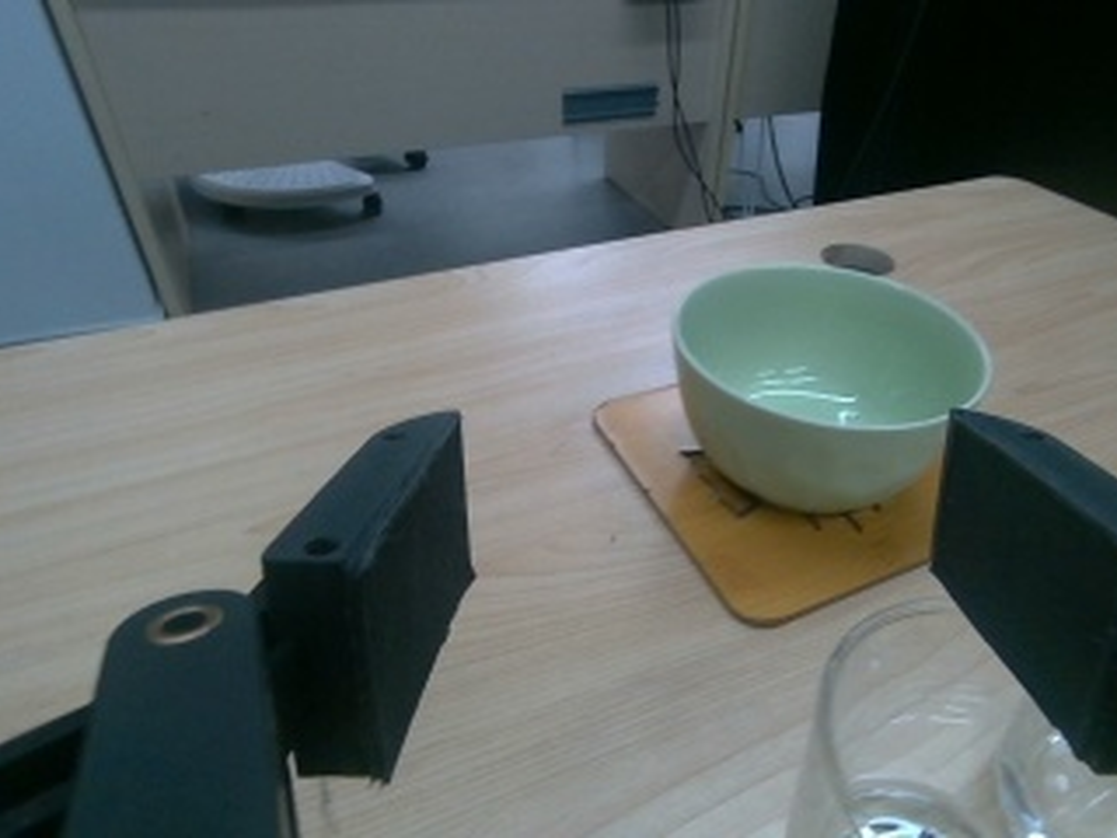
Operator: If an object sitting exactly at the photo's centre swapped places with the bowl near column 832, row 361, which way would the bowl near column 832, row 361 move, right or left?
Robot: left
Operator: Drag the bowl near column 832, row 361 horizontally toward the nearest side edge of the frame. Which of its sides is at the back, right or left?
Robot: left
